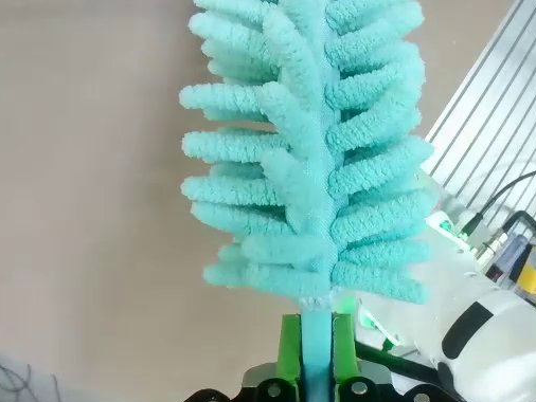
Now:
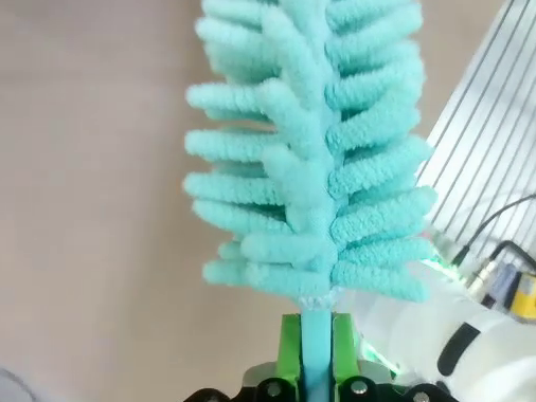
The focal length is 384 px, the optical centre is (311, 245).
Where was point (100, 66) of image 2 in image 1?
[128, 44]
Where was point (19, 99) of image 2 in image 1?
[28, 64]
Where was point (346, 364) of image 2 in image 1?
on the gripper
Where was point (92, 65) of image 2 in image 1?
[120, 41]
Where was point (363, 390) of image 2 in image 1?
on the gripper
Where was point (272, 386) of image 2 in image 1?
on the gripper
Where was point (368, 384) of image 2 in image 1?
on the gripper
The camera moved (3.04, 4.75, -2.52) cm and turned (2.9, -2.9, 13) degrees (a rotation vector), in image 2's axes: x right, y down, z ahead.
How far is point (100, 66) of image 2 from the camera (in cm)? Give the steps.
Same point in image 1: (128, 44)
Lens distortion: too large to triangulate
Depth by eye ≈ 24.0 cm
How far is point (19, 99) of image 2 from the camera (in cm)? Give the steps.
Same point in image 1: (28, 64)
Lens distortion: too large to triangulate
Depth by eye ≈ 21.9 cm
